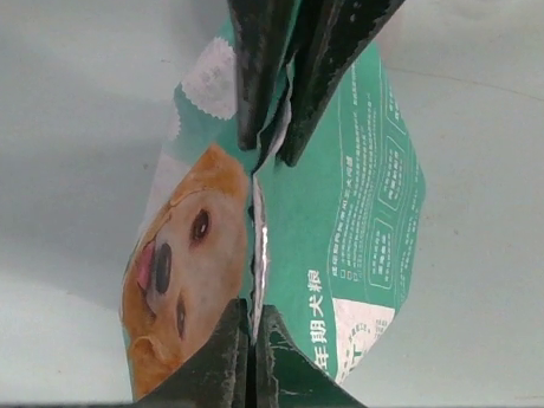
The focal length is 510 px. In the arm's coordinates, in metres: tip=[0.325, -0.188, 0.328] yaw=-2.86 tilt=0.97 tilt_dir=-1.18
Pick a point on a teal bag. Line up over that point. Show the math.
Teal bag: pixel (343, 199)
Where the gripper would land: (312, 299)
Error right in the picture ≈ 0.027 m
Error up in the picture ≈ 0.043 m
Picture right, in the arm's axes = (cos(yaw), sin(yaw)) = (cos(-2.86), sin(-2.86)) = (-0.961, -0.278)
Picture up, in the arm's axes = (-sin(yaw), cos(yaw)) = (0.278, -0.961)
Move = error right × picture right + error up × picture up = 0.027 × (-0.961, -0.278) + 0.043 × (0.278, -0.961) = (-0.014, -0.049) m
New position = tip + move = (0.325, -0.188) + (-0.014, -0.049) = (0.311, -0.237) m
Distance to move = √((-0.014)² + (-0.049)²) = 0.051 m
Lined up before moving (within 0.02 m)? 0.051 ≥ 0.02, so no
